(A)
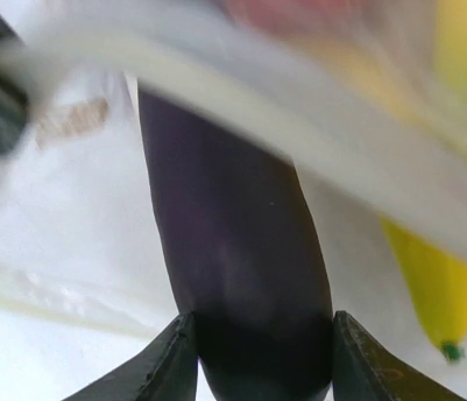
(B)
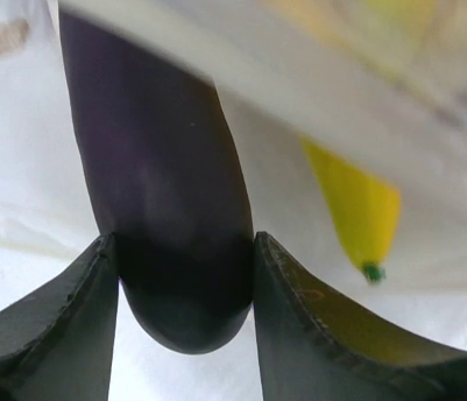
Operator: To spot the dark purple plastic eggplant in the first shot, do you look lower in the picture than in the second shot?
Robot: yes
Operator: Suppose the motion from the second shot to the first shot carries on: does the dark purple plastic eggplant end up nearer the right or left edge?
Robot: right
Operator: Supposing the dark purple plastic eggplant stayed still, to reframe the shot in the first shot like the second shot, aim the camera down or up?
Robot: down
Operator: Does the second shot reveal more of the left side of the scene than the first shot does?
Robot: no
